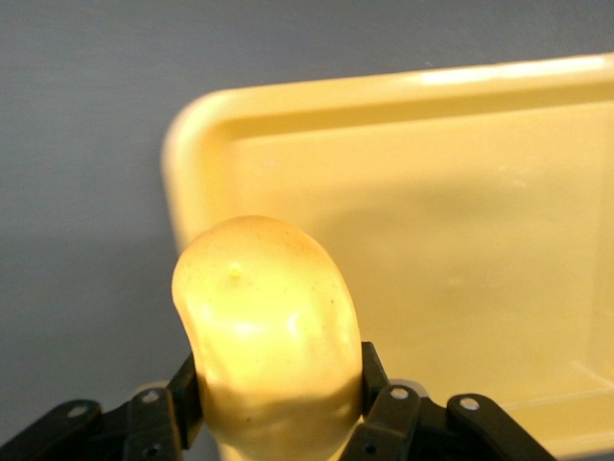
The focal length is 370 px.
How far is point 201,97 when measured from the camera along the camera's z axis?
0.214 meters

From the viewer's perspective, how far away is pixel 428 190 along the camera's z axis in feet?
0.774

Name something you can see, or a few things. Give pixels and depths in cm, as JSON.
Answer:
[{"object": "tray", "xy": [201, 145], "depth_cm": 19.7}, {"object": "yellow-orange potato", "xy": [264, 337], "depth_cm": 11.4}]

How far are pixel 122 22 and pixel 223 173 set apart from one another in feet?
0.319

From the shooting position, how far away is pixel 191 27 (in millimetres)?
206

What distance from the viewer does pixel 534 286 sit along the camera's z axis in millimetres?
259

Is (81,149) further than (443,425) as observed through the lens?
Yes

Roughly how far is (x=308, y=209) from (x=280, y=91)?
0.071 meters

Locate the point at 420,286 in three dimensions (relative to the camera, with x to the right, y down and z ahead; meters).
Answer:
(0.074, 0.035, 0.250)

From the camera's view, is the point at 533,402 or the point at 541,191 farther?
the point at 533,402

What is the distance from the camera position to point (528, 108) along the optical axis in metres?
0.229

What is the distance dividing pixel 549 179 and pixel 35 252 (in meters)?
0.329

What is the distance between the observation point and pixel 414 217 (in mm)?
239

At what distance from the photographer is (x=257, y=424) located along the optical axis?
12.0 centimetres

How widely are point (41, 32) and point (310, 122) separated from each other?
6.01 inches

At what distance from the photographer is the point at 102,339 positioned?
0.242 metres

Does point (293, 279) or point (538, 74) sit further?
point (538, 74)

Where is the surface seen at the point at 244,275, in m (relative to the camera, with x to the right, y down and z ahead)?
(-0.021, 0.013, 0.117)
